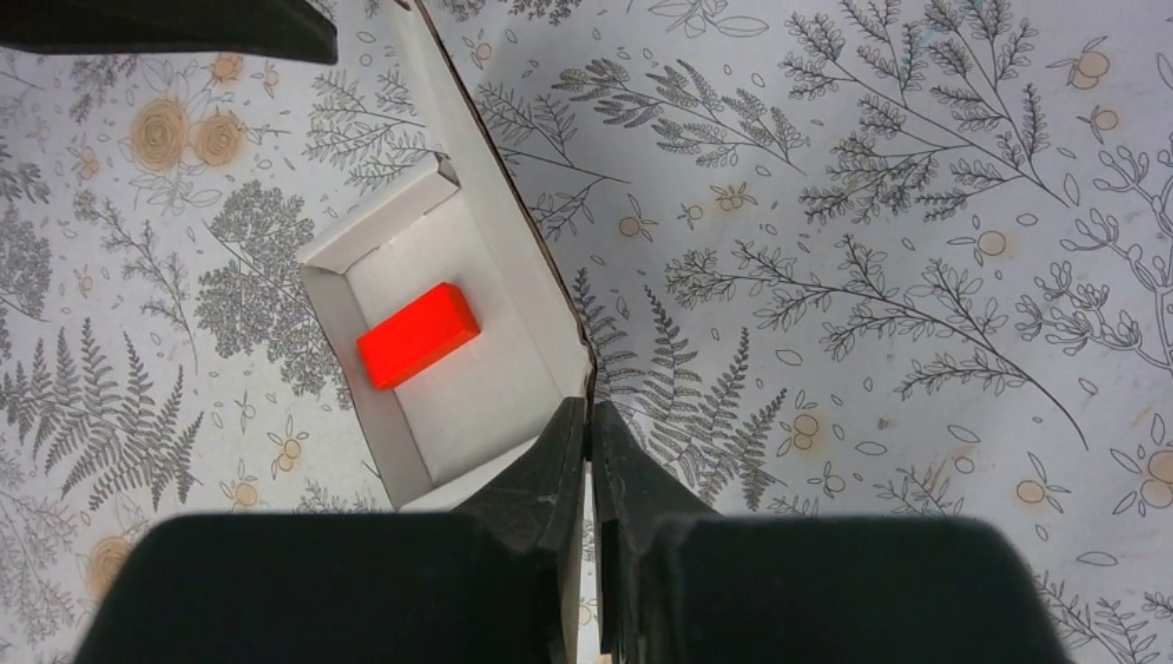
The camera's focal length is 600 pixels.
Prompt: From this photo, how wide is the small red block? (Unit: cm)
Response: Approximately 2.6cm.

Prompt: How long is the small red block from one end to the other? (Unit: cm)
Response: Approximately 5.2cm.

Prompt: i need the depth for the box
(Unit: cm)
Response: Approximately 26.7cm.

